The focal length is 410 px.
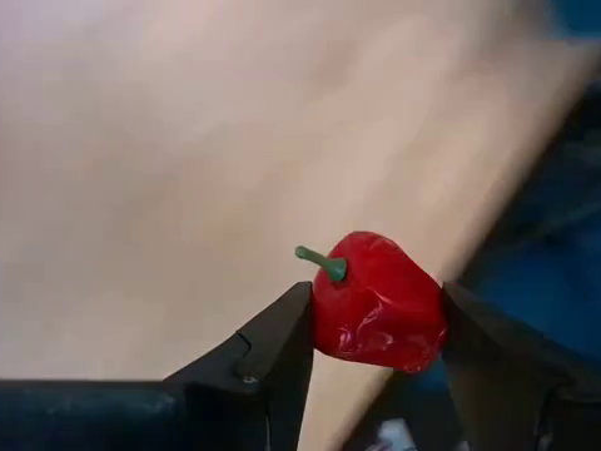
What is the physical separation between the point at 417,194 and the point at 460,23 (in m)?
0.075

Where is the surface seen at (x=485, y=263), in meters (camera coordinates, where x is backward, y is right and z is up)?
(-0.236, 0.111, -0.023)

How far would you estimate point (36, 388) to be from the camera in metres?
0.035

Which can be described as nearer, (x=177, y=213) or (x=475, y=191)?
(x=177, y=213)

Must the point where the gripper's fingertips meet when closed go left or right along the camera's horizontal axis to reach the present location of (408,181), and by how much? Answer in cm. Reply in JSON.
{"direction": "right", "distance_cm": 3.2}

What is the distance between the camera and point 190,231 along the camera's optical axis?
0.139 metres

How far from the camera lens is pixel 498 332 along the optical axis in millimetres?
74

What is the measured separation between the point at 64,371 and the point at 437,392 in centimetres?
20.3

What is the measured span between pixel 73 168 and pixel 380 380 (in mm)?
187

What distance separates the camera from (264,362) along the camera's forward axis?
63 millimetres

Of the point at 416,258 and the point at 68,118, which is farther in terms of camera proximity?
the point at 416,258

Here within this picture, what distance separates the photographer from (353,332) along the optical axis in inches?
3.40

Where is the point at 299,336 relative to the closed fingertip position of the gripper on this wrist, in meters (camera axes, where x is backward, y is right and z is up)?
(0.031, -0.017, -0.001)

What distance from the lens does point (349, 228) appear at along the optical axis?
6.87 inches

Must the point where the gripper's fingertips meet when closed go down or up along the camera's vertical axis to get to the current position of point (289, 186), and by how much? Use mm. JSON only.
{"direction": "up", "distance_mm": 35}

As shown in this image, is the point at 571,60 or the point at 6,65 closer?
the point at 6,65

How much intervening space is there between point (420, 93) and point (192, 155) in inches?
3.90

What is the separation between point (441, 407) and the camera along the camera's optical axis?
0.245 metres

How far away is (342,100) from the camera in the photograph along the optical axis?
0.151 meters

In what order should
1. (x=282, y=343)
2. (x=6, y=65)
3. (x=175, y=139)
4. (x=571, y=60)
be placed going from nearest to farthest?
(x=282, y=343) < (x=6, y=65) < (x=175, y=139) < (x=571, y=60)

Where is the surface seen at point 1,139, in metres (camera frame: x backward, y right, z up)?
(-0.106, -0.075, 0.021)

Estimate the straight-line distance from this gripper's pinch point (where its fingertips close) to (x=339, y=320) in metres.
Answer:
0.022

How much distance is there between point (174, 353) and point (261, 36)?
11.4 centimetres

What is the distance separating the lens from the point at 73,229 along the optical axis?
0.121 m

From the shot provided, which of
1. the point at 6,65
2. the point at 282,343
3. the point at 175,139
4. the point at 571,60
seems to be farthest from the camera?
the point at 571,60

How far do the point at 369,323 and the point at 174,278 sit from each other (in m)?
0.081

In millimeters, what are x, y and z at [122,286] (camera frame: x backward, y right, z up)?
(-134, -57, -20)
